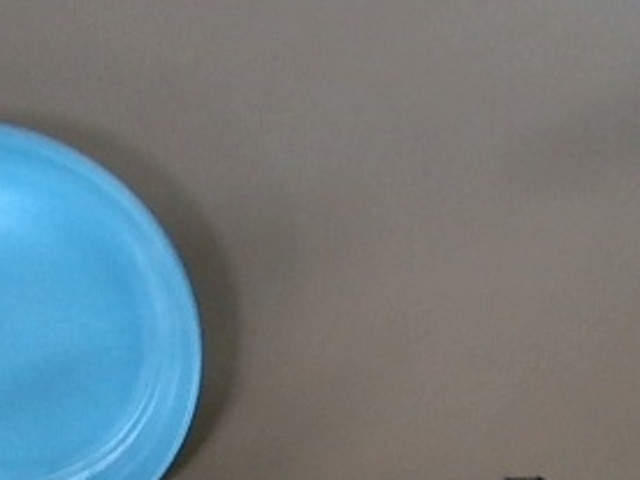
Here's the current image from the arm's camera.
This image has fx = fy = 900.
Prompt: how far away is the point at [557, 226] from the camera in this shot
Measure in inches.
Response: 15.6 in

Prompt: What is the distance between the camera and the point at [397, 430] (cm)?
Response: 42.2 cm

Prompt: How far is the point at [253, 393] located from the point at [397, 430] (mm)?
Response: 68 mm

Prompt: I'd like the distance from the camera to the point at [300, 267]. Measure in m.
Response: 0.401 m

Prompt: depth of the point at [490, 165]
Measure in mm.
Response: 390 mm

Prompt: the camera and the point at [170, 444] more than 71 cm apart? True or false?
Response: false

